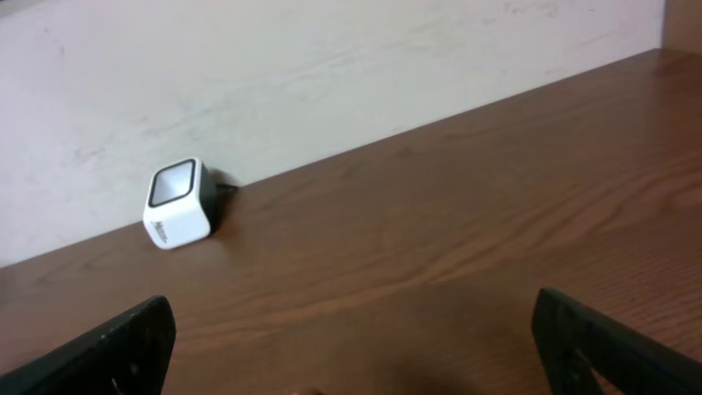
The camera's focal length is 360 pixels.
What's the camera depth reading for point 455,179 in cm?
42.7 cm

Can you tell how far point 251,346 is from the camera in cm?
31.6 cm

Find the depth of point 407,29. I need it in cm.
50.5 cm

